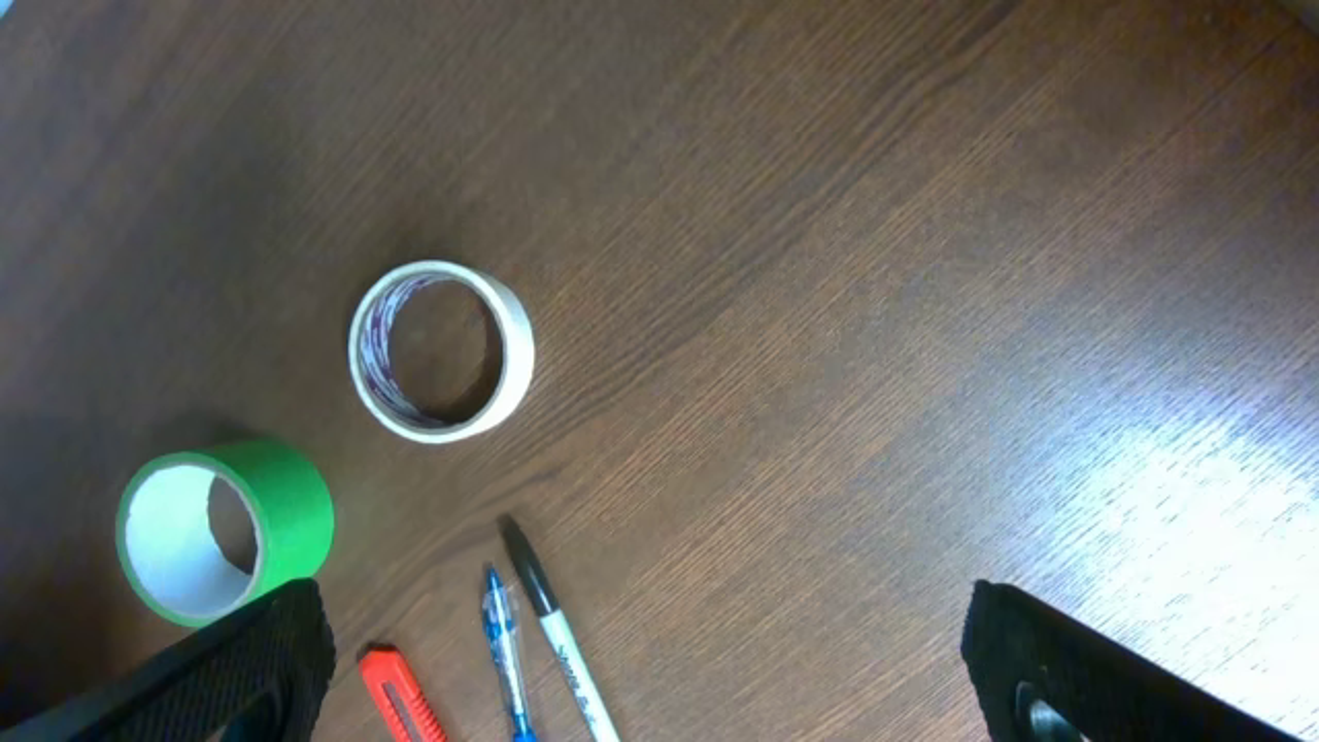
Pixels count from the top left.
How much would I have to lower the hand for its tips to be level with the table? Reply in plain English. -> I'd estimate 23.9 cm.
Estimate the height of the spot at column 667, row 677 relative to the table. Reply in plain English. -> It's 0.0 cm up.
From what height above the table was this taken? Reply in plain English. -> The camera is at 33.1 cm.
